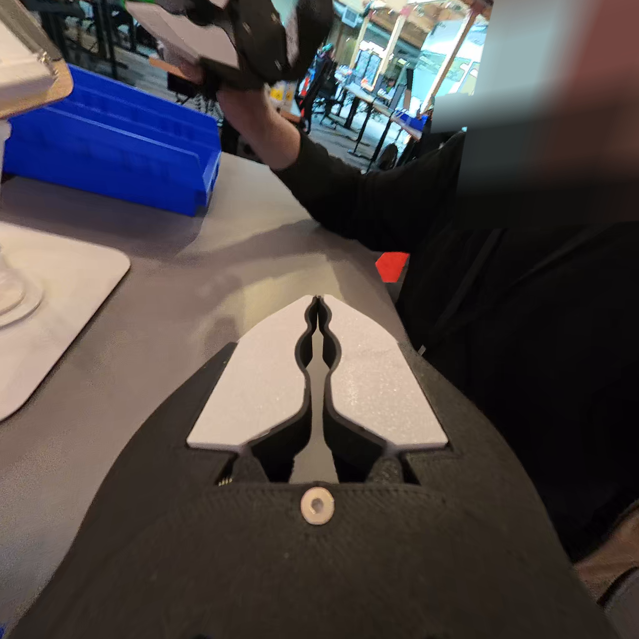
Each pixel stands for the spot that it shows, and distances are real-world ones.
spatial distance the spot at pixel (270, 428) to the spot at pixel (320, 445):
22 centimeters
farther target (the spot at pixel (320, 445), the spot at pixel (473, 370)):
the spot at pixel (473, 370)
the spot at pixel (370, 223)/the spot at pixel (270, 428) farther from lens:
the spot at pixel (370, 223)
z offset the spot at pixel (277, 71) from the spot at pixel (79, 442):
10 centimeters
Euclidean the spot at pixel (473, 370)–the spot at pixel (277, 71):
42 centimeters
